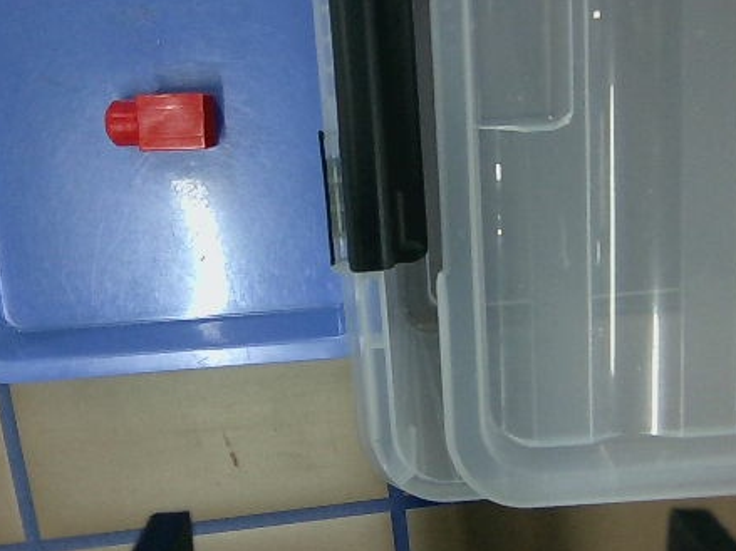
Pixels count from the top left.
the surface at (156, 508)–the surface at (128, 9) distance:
0.31 m
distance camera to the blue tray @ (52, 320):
0.48 m
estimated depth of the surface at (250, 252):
0.47 m
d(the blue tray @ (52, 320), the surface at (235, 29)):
0.21 m
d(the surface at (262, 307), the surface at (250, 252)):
0.04 m
